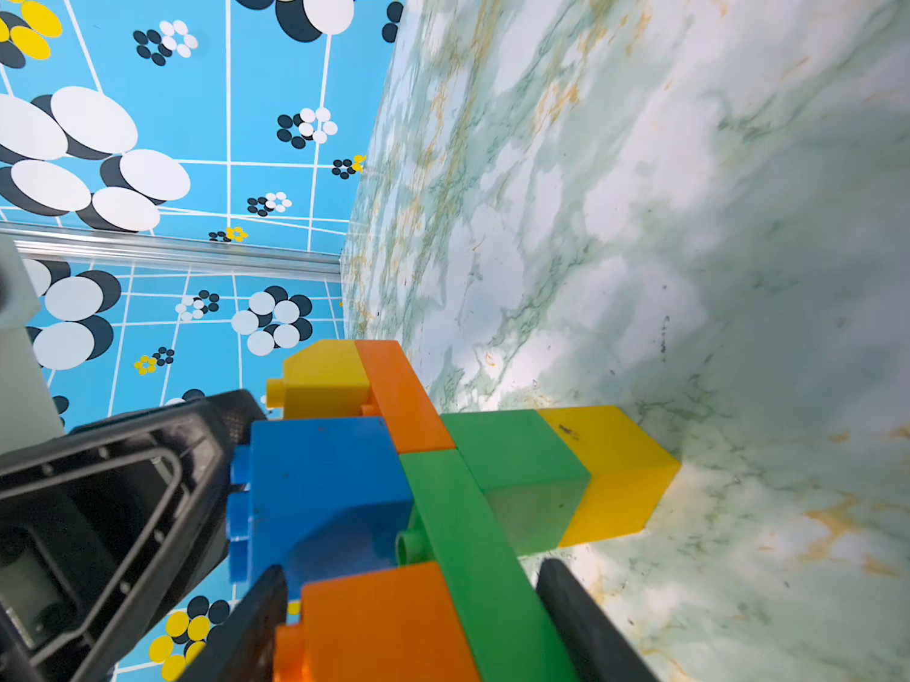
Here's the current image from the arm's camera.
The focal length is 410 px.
Prompt: What lateral correction lines the TCP up with the green brick at x=531, y=477?
A. 36 millimetres left B. 36 millimetres right
Response: B. 36 millimetres right

Prompt: How far do I need to slide sideways to line up with the blue brick at x=318, y=518?
Response: 19 millimetres left.

Prompt: Identify whether the end effector should move up or down in the wrist image to point at the blue brick at x=318, y=518.
A. down B. up
Response: B. up

Prompt: how much further does the gripper need to advance to be level with the green brick at x=531, y=477
A. 12 millimetres B. 24 millimetres
Response: B. 24 millimetres

